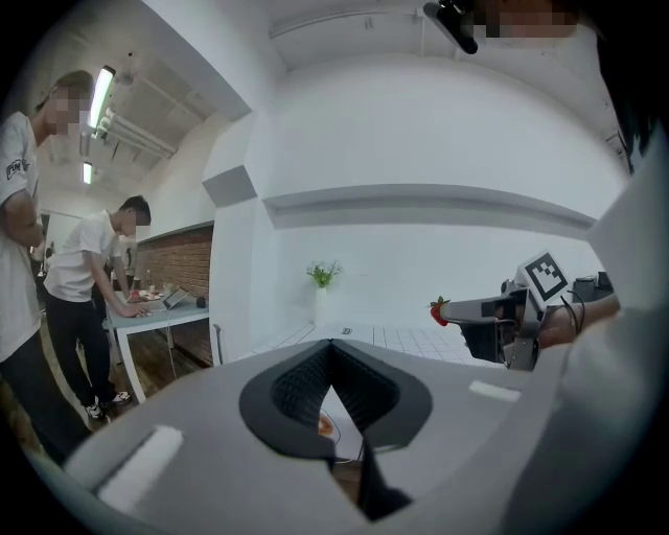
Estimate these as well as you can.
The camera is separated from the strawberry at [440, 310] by 7.8 in.
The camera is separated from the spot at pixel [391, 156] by 27.3 in.
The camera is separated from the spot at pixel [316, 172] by 31.1 in.
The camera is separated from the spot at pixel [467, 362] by 15.2 in.
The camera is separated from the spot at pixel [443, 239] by 30.0 in.
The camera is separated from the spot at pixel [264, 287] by 36.1 in.
